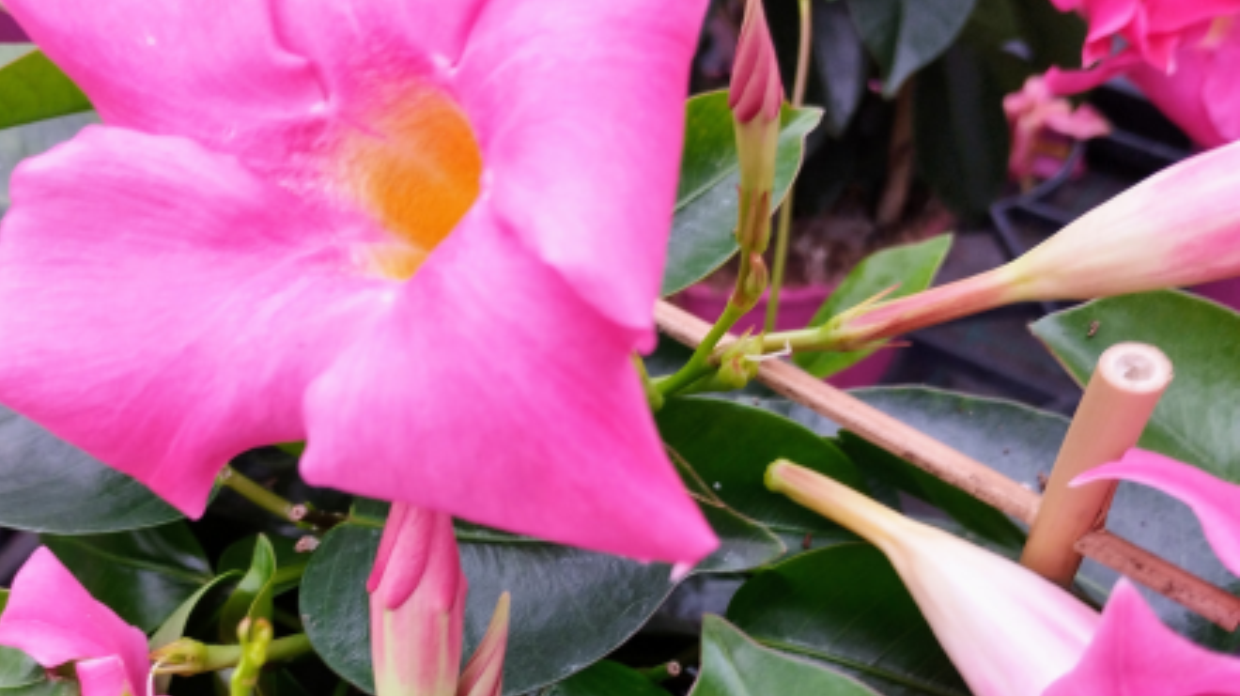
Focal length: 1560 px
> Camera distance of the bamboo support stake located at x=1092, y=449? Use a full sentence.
From the viewpoint of this photo, the bamboo support stake located at x=1092, y=449 is 204 millimetres away.
